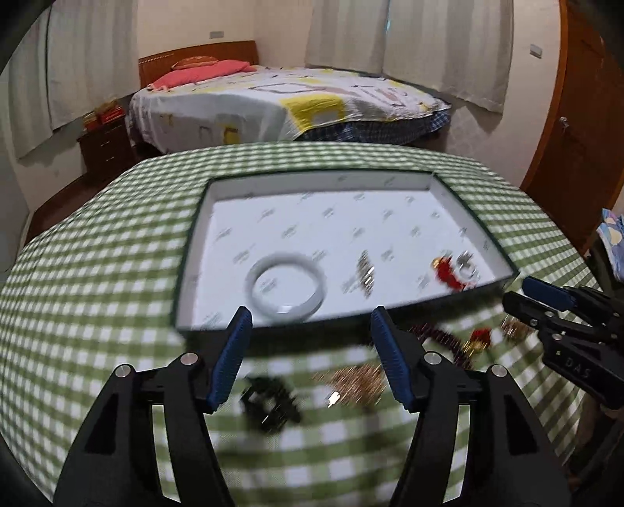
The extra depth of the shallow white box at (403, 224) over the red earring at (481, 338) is 0.11 meters.
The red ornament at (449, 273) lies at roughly 0.21 meters from the camera.
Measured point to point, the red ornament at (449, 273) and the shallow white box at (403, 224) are 0.09 meters apart.
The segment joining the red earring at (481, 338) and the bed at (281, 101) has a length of 0.58 meters.
